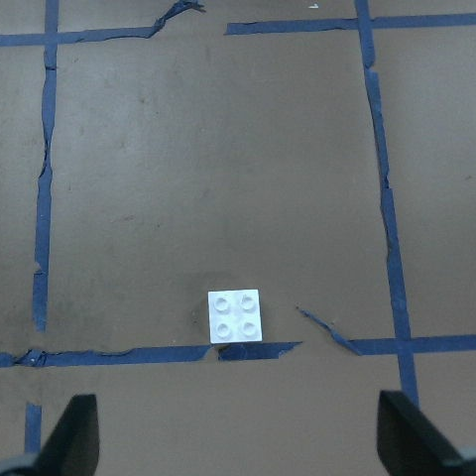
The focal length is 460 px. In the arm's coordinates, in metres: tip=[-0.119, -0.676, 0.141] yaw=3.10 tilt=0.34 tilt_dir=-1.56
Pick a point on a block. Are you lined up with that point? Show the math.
Block: at (233, 309)
Where the gripper would land: (226, 383)
Offset right in the image: about 0.005 m
Offset up in the image: about 0.044 m
Image right, in the arm's axes = (cos(yaw), sin(yaw)) = (cos(3.10), sin(3.10)) = (-0.999, 0.042)
Image up, in the arm's axes = (-sin(yaw), cos(yaw)) = (-0.042, -0.999)
Move = offset right * image right + offset up * image up = 0.005 * (-0.999, 0.042) + 0.044 * (-0.042, -0.999) = (-0.007, -0.044) m
New position = tip + move = (-0.119, -0.676) + (-0.007, -0.044) = (-0.126, -0.720) m
Length of the move = sqrt((-0.007)^2 + (-0.044)^2) = 0.045 m
Lined up (within 0.02 m)? 0.045 >= 0.02, so no
